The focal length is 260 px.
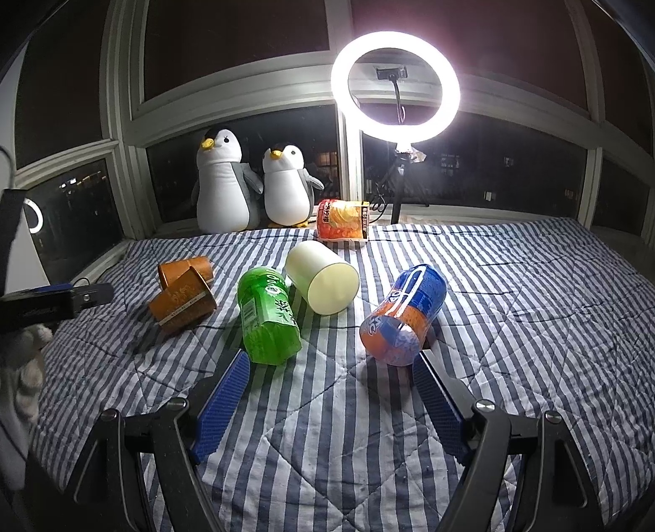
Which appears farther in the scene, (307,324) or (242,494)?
(307,324)

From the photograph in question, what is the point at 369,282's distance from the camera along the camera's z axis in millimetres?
399

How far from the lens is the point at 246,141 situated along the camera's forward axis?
2.158 ft

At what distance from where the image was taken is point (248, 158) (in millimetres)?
646

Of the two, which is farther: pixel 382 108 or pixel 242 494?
pixel 382 108

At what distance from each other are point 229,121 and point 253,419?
2.409ft

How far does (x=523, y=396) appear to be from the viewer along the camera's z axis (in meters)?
0.186

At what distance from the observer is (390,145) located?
0.596 m

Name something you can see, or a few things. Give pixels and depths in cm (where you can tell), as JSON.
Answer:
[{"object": "quilt", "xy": [539, 328], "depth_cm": 26.3}, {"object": "green bottle", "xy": [268, 318], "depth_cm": 24.7}, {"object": "orange snack bag", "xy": [344, 221], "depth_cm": 48.8}, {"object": "blue-orange soda bottle", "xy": [402, 316], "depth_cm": 23.5}, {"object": "ring light", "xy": [396, 87]}, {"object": "cream cup", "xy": [323, 276], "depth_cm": 31.0}]

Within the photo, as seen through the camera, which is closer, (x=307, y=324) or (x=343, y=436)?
(x=343, y=436)

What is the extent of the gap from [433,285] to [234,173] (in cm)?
53.5

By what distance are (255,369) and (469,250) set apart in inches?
17.71

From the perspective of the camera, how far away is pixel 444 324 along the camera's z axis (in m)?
0.301

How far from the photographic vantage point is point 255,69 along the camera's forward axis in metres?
0.507

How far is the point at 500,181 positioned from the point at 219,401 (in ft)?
2.828

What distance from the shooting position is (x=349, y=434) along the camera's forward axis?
0.623 ft

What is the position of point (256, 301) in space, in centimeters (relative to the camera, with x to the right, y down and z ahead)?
(-7.8, 3.8, 27.7)

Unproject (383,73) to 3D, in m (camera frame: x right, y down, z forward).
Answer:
(0.126, -0.445, 0.461)
